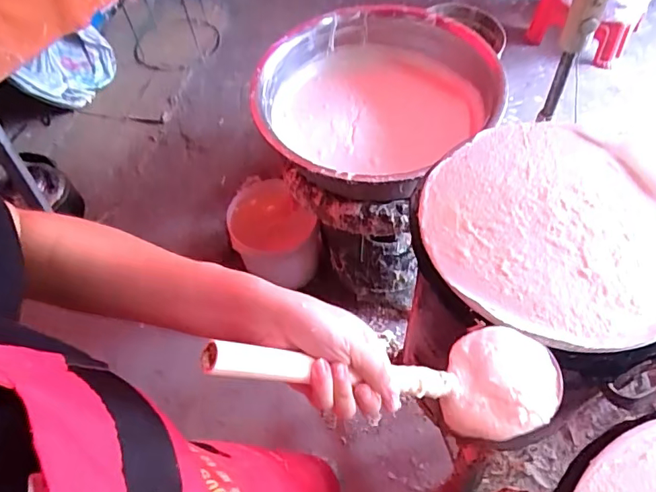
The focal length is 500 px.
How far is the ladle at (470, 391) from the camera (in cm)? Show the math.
Edges: (203, 371), (561, 371)
Actual span ≈ 28.9 cm
Span in pixels = 561 − 203 = 358 px
Distance = focal length × actual span / span in pixels = 500 × 28.9 / 358 = 40.4 cm
